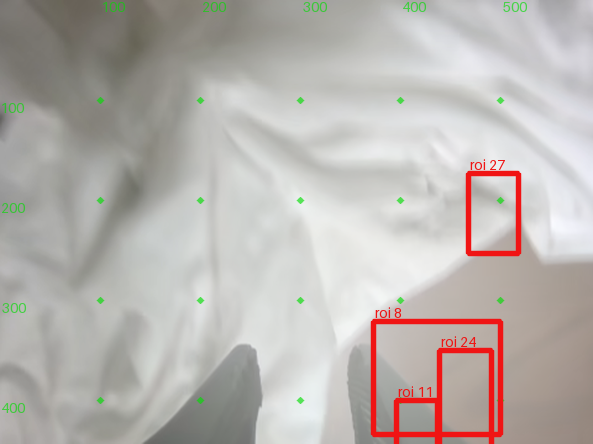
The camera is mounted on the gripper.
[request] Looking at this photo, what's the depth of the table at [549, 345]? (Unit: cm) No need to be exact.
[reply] ~24 cm
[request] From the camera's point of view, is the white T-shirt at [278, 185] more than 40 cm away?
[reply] nope
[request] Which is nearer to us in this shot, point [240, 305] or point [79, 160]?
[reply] point [79, 160]
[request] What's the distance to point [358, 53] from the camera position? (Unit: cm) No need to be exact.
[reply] ~15 cm
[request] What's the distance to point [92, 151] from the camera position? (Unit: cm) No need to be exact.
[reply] ~14 cm
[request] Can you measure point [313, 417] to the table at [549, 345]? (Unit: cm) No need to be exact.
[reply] ~15 cm
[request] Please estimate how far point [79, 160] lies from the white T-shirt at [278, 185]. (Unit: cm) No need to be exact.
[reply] ~7 cm
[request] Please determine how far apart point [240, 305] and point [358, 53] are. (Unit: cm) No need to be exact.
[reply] ~11 cm
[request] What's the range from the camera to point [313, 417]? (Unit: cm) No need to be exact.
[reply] ~20 cm
